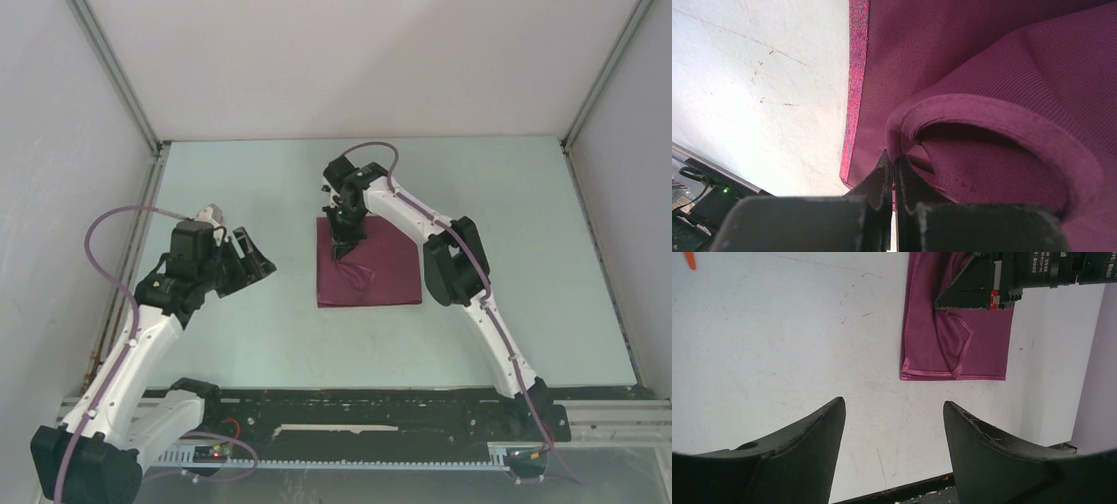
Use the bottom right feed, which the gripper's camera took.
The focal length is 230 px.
Range to the napkin seen at (986, 351)? Answer in cm. Tell me briefly.
Answer:
About 42.4 cm from the camera.
does the camera sit more than 43 cm from the spot at (805, 331)
Answer:
no
how far away is the spot at (777, 379) from the camera in this shot
Answer in cm. Tell me briefly.
Answer:
The camera is 24.9 cm from the spot at (777, 379).
What's the spatial distance between the spot at (1022, 410) and the napkin seen at (986, 351)? Answer in cm. Tell me briefly.
Answer:
Around 20.0 cm, point to point.
What depth does the camera see the spot at (870, 308) at? Answer in cm. Tell me briefly.
Answer:
Roughly 29.2 cm.
